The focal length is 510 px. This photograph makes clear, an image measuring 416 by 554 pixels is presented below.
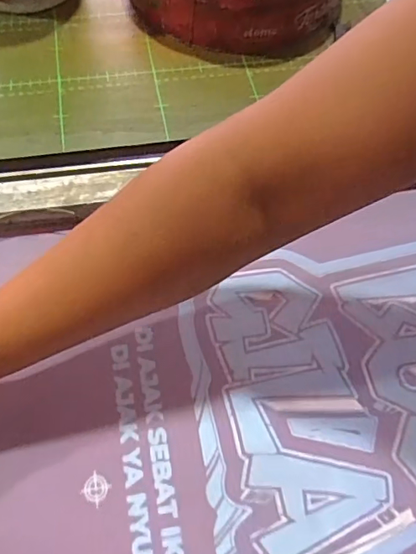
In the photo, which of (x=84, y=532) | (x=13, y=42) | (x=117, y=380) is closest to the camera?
(x=84, y=532)

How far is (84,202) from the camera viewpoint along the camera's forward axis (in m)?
0.41

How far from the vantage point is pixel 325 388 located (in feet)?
1.30

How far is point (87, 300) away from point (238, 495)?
0.17m

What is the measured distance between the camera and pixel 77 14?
1.794 ft

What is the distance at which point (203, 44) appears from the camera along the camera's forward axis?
530mm

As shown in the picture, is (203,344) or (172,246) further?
(203,344)

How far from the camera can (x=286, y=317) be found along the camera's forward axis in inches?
16.39

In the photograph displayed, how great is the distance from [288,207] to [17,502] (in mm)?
259

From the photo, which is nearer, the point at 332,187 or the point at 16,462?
the point at 332,187

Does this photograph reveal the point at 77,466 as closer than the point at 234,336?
Yes

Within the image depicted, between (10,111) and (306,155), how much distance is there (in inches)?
13.64

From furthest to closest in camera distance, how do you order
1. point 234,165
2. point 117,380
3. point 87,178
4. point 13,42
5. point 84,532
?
point 13,42 > point 87,178 > point 117,380 > point 84,532 > point 234,165

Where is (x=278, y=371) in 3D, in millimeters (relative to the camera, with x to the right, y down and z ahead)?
(51, 68, 399)

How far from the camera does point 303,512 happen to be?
364 millimetres

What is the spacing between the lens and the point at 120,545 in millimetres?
345

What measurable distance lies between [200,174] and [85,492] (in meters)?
0.23

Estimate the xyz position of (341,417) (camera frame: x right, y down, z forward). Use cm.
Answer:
(9.4, 9.7, 39.0)

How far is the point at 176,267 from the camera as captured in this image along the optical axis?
0.29 m

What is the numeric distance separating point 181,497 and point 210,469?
26 mm

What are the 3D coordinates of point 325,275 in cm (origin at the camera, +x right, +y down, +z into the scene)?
(9.6, -0.4, 43.4)

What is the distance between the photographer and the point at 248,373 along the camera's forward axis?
395 mm

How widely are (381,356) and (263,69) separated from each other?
1.034 ft
